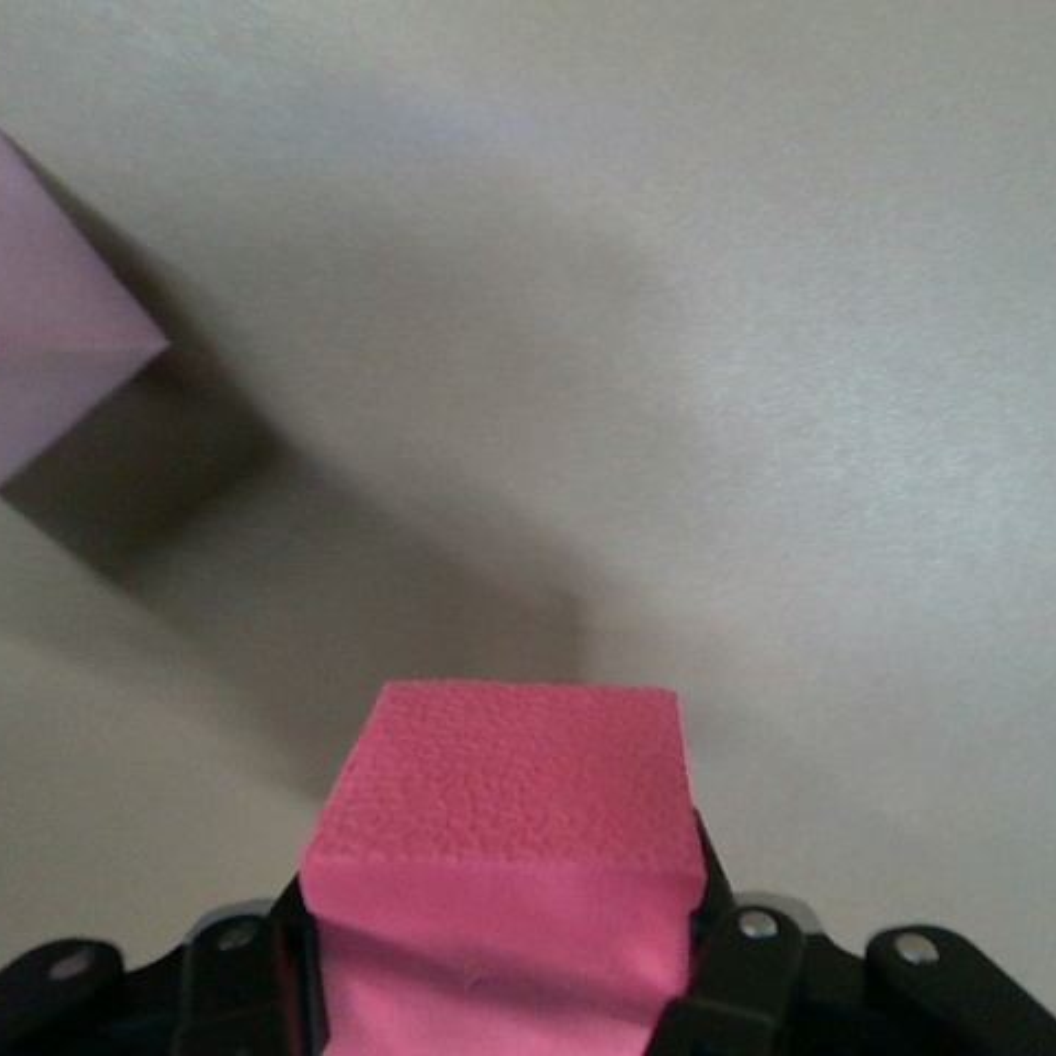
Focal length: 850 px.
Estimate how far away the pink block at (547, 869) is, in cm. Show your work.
Actual span ~ 5.7 cm
Edge pixels: (302, 869), (702, 869)
Span in pixels = 702 - 302 = 400 px
Distance = focal length * actual span / span in pixels = 850 * 5.7 / 400 = 12.1 cm
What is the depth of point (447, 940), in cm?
12.2
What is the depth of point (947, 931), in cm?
10.7
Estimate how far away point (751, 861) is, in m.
0.220
